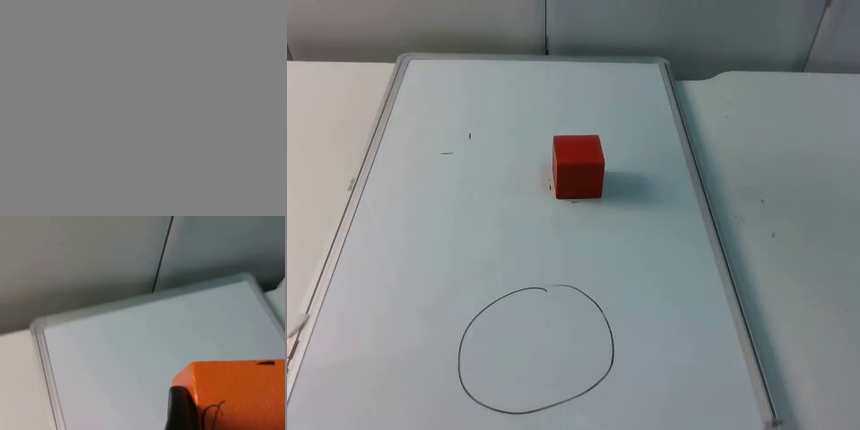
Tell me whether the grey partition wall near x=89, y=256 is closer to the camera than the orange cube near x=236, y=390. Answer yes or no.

no

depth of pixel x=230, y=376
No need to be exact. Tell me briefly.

The depth is 0.11 metres.

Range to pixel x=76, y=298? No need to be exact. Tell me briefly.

Roughly 0.47 metres.

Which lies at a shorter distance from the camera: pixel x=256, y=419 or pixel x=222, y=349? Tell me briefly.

Pixel x=256, y=419 is the nearer one.

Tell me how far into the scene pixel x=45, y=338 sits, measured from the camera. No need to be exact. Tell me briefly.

Its depth is about 0.42 metres.

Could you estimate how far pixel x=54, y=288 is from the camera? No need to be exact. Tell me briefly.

Estimated at 0.43 metres.

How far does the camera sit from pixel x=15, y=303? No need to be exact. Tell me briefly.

It's 0.44 metres away.

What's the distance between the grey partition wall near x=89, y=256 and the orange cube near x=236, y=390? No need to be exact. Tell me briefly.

0.34 metres or so.

